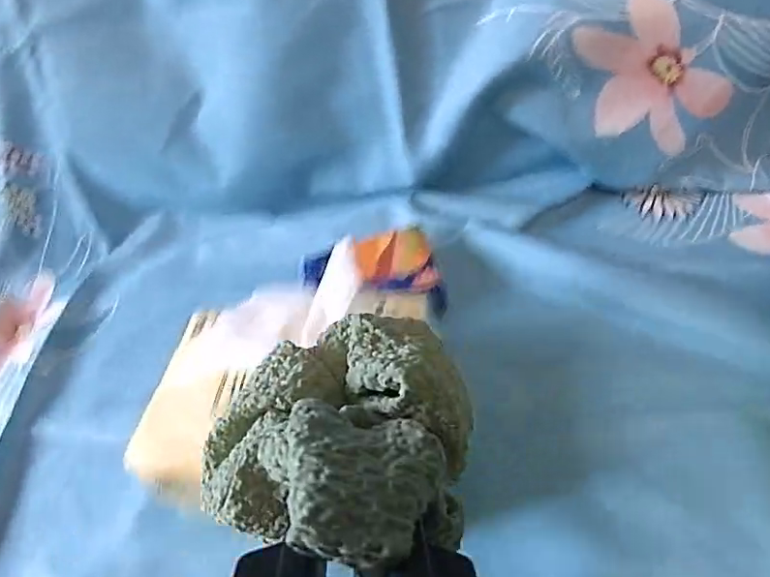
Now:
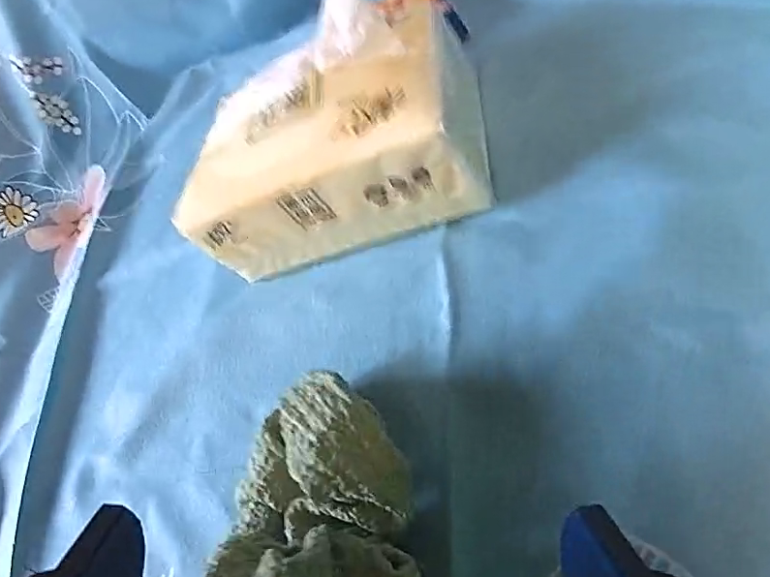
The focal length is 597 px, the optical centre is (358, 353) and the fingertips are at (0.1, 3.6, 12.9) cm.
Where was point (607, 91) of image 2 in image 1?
[561, 430]
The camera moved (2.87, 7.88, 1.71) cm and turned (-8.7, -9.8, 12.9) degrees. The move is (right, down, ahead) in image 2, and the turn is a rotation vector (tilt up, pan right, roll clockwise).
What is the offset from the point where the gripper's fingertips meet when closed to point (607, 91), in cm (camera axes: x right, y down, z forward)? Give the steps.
Same point in image 1: (561, 430)
Lens distortion: too large to triangulate
Depth by eye ≈ 20.7 cm
Right of the camera ≈ 10.0 cm
Down from the camera ≈ -10.5 cm
From the fingertips = (right, down, depth) - fingertips = (10.0, -10.5, 20.7) - (0.1, 3.6, 12.9) = (9.9, -14.1, 7.8) cm
Between the fingers? no
